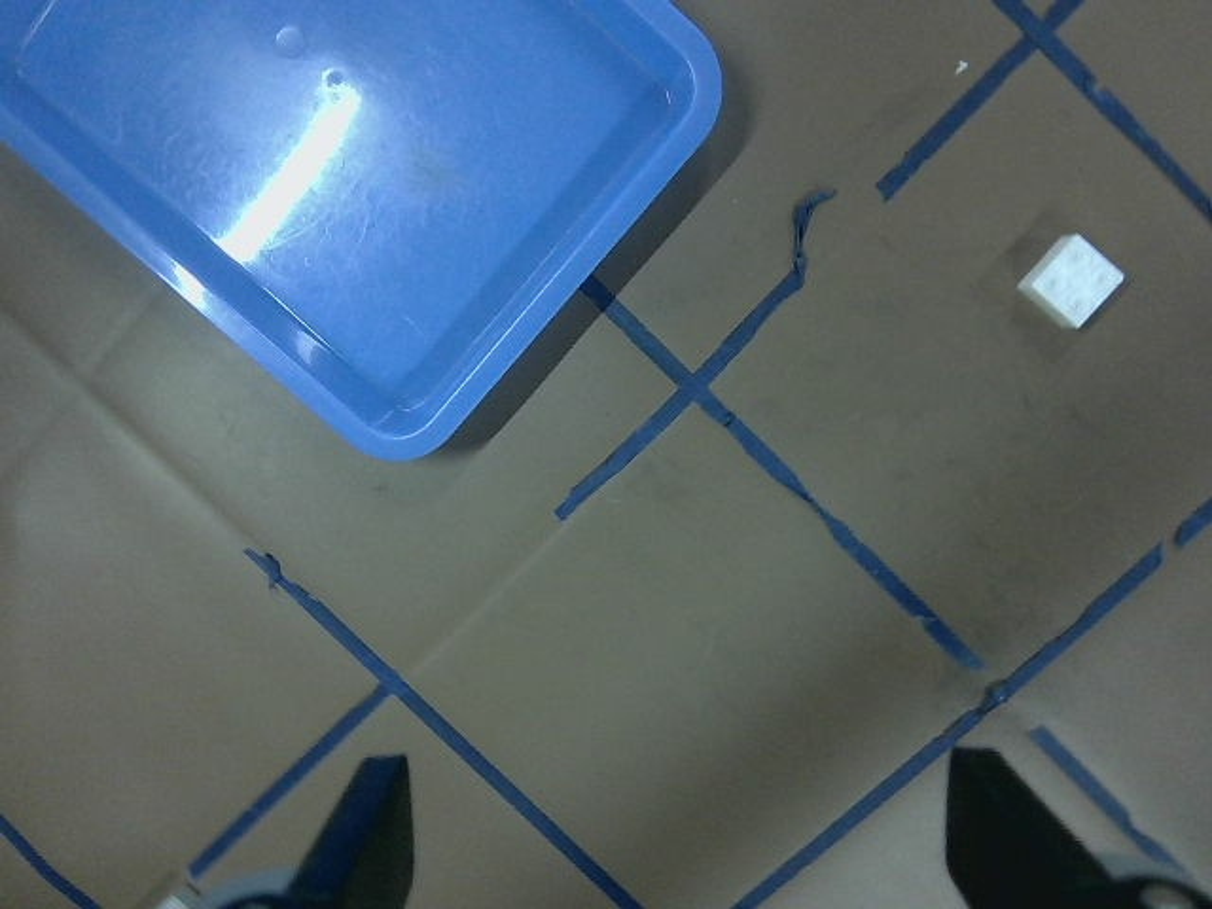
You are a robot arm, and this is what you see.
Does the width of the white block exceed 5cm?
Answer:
No
